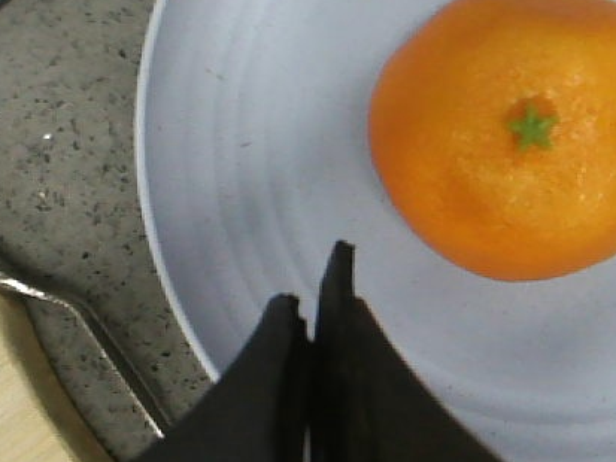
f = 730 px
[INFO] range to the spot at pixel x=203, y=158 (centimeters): 21.7
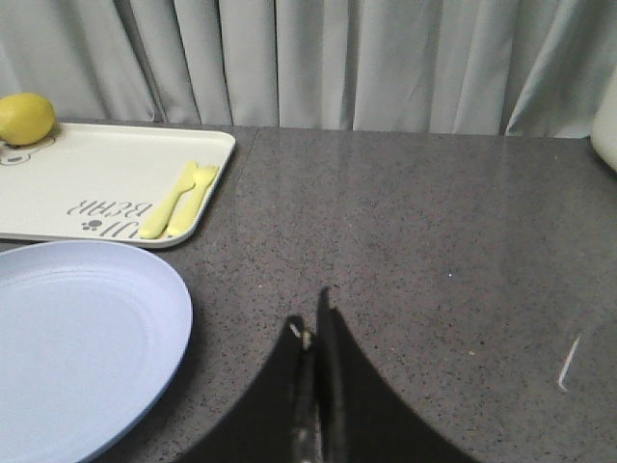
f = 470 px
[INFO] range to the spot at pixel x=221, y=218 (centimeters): 50.4
